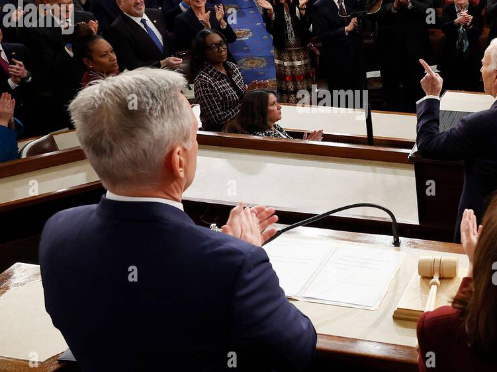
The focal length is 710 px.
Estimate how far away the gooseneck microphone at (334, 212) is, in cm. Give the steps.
Edge pixels: (265, 241), (400, 244)
Actual size across the view ≈ 38.4 cm
Apparent size = sqrt((400 - 265)^2 + (244 - 241)^2) = 135 px
Depth = focal length * actual size / apparent size = 710 * 38.4 / 135 = 202.0 cm
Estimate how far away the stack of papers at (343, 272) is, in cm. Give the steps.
Edge pixels: (264, 248), (399, 267)
Actual size across the view ≈ 38.3 cm
Apparent size = sqrt((399 - 264)^2 + (267 - 248)^2) = 136 px
Depth = focal length * actual size / apparent size = 710 * 38.3 / 136 = 199.9 cm
